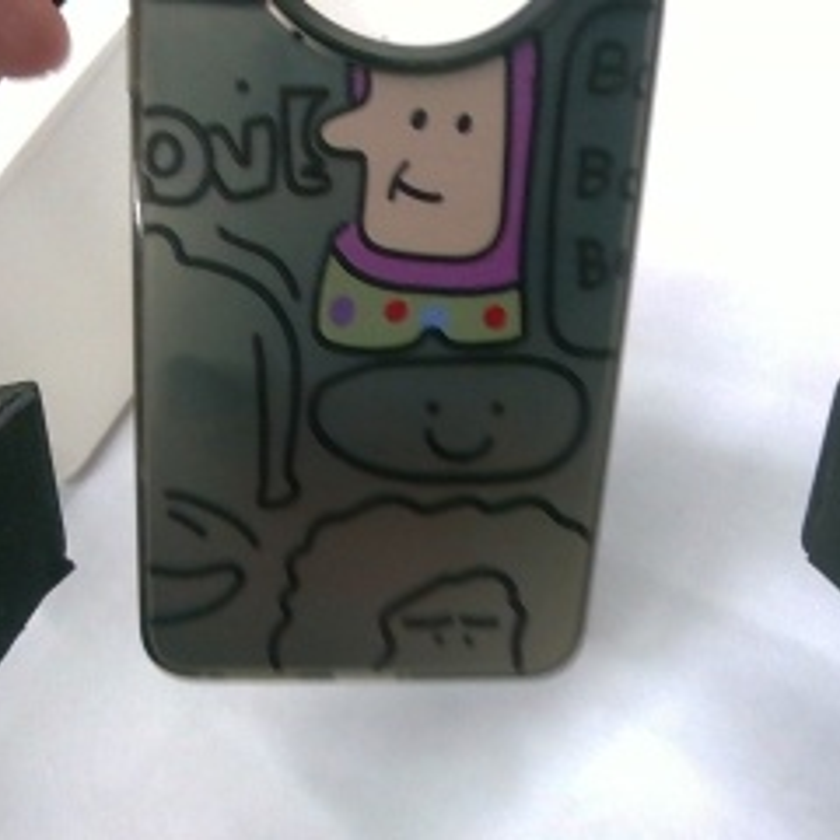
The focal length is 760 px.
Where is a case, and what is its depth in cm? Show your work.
Position in the image: (390, 435)
Opposite edges: (138, 337), (621, 337)
Span in the image = 621 - 138 = 483 px
True span: about 7.6 cm
Depth = focal length * true span / span in the image = 760 * 7.6 / 483 = 12.0 cm
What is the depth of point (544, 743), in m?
0.153
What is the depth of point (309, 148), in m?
0.111
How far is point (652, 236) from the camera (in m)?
0.205
